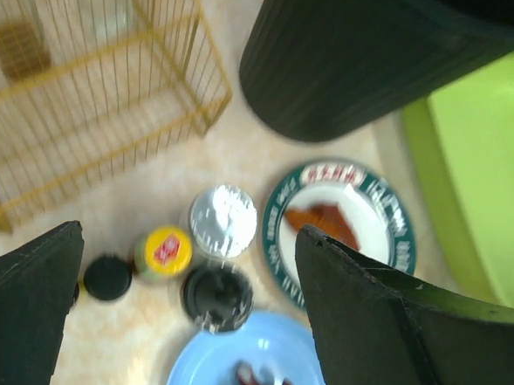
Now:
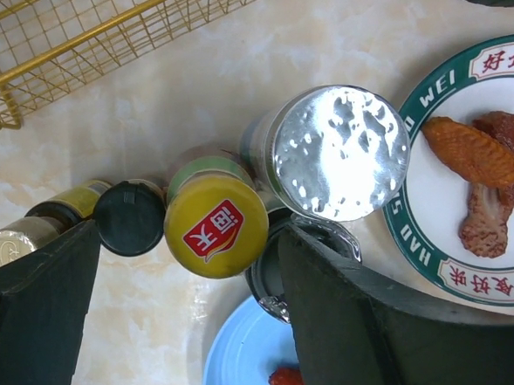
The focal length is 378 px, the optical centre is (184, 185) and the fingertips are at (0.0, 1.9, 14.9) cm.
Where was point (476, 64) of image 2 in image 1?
[304, 174]
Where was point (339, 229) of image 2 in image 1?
[235, 267]
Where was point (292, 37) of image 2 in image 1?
[197, 166]
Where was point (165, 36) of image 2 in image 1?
[116, 170]
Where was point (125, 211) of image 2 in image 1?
[105, 272]
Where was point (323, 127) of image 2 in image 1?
[215, 205]
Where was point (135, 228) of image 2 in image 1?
[112, 281]
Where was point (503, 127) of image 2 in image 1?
[324, 210]
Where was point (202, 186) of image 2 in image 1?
[160, 230]
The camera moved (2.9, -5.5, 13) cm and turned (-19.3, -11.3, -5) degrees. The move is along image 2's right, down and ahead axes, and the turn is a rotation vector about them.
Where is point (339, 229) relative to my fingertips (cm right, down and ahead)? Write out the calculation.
Same point in image 1: (235, 267)
Lens distortion: small
Without the rotation = (235, 267) rotated by (19.3, 11.3, 5) degrees = (311, 146)
Disparity in y = 146 - 229 = -83 px
Pixels from centre = 146 - 185 = -39 px
Depth = (focal length * move down - pixels from centre * move ahead) / disparity = (378 * (-5.5) - (-39) * 13) / (-83) = (-2079 - (-507)) / (-83) = -1572 / (-83) = 18.9 cm
Right of the camera = (x - centre x) * depth / focal length = (339 - 184) * 18.9 / 378 = 7.8 cm
Down from the camera = (y - centre y) * depth / focal length = (229 - 185) * 18.9 / 378 = 2.2 cm
Offset = (right, down, depth) - fingertips = (7.8, 2.2, 18.9) - (0.0, 1.9, 14.9) = (7.8, 0.3, 4.0) cm
Would the fingertips close on that exact spot? no
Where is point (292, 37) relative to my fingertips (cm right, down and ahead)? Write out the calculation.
Same point in image 1: (197, 166)
Lens distortion: small
Without the rotation = (197, 166) rotated by (19.3, 11.3, 5) degrees = (286, 33)
Disparity in x = 286 - 292 = -6 px, too small to triangulate
Estimated depth ≈ 29.2 cm
Right of the camera = (x - centre x) * depth / focal length = (292 - 184) * 29.2 / 378 = 8.3 cm
Down from the camera = (y - centre y) * depth / focal length = (37 - 185) * 29.2 / 378 = -11.4 cm
Offset = (right, down, depth) - fingertips = (8.3, -11.4, 29.2) - (0.0, 1.9, 14.9) = (8.3, -13.3, 14.3) cm
Would the fingertips close on that exact spot? no
